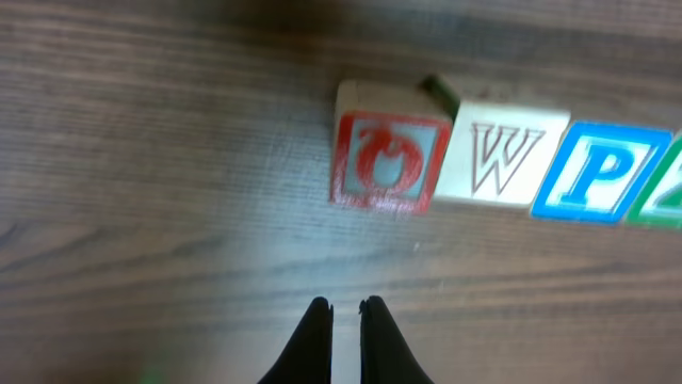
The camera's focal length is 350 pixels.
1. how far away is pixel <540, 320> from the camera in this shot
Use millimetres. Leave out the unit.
178
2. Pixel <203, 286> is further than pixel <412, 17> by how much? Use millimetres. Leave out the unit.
57
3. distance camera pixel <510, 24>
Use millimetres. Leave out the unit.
105
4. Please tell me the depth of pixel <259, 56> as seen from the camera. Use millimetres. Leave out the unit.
109
